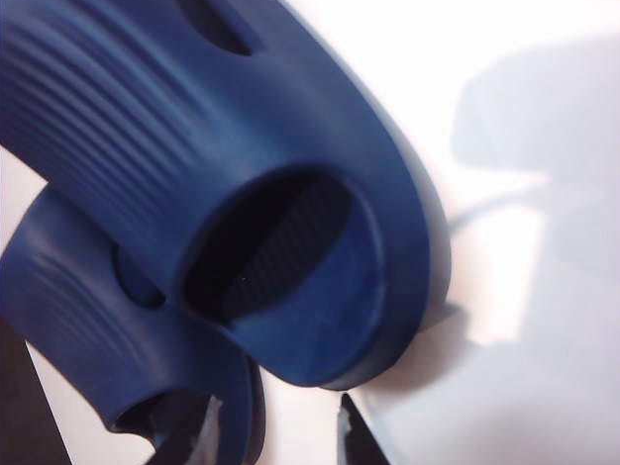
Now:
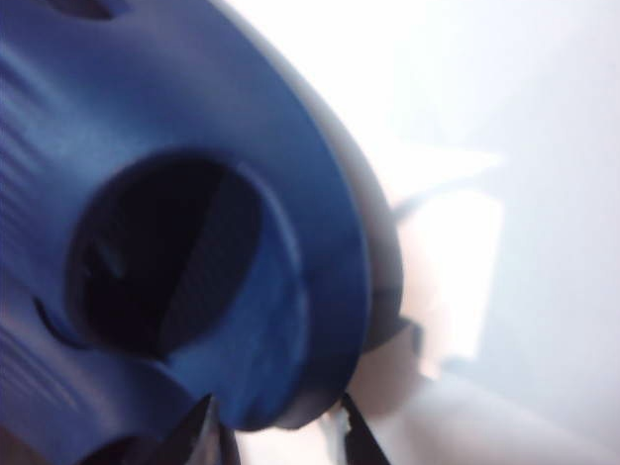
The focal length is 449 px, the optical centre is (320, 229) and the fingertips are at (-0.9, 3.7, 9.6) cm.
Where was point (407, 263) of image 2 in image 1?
[458, 261]
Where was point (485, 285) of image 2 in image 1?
[526, 284]
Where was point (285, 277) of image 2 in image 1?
[366, 269]
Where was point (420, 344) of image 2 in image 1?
[465, 327]
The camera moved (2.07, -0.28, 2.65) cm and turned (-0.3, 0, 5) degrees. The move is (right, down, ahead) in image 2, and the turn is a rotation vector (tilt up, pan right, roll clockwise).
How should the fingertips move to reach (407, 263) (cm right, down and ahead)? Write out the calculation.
In image 1: (458, 261)
Lens distortion: small
With the camera's turn undone = (458, 261) rotated by (0.3, 0, -5) degrees = (460, 246)
Parallax in x = 460 − 407 = 53 px
Pixels from centre = 460 − 320 = 140 px
Depth = (focal length × move right − pixels from centre × move ahead) ÷ parallax = (449 × 2.07 − 140 × 2.65) ÷ 53 = (929.43 − 371) ÷ 53 = 558.43 ÷ 53 = 10.5 cm
Right of the camera = (x − centre x) × depth ÷ focal length = (407 − 320) × 10.5 ÷ 449 = 2.0 cm
Down from the camera = (y − centre y) × depth ÷ focal length = (263 − 229) × 10.5 ÷ 449 = 0.8 cm
Offset = (right, down, depth) − fingertips = (2.0, 0.8, 10.5) − (-0.9, 3.7, 9.6) = (2.9, -2.9, 0.9) cm
Between the fingers? no
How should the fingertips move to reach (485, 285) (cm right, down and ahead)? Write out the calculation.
In image 1: (526, 284)
Lens distortion: small
With the camera's turn undone = (526, 284) rotated by (0.3, 0, -5) degrees = (530, 263)
Parallax in x = 530 − 485 = 45 px
Pixels from centre = 530 − 320 = 210 px
Depth = (focal length × move right − pixels from centre × move ahead) ÷ parallax = (449 × 2.07 − 210 × 2.65) ÷ 45 = (929.43 − 556.5) ÷ 45 = 372.93 ÷ 45 = 8.3 cm
Right of the camera = (x − centre x) × depth ÷ focal length = (485 − 320) × 8.3 ÷ 449 = 3.1 cm
Down from the camera = (y − centre y) × depth ÷ focal length = (285 − 229) × 8.3 ÷ 449 = 1.0 cm
Offset = (right, down, depth) − fingertips = (3.1, 1.0, 8.3) − (-0.9, 3.7, 9.6) = (4.0, -2.7, -1.3) cm
Between the fingers? no
